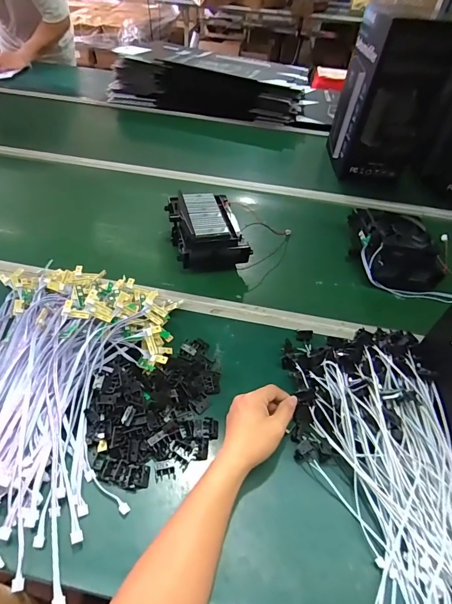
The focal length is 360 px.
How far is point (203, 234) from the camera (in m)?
0.710
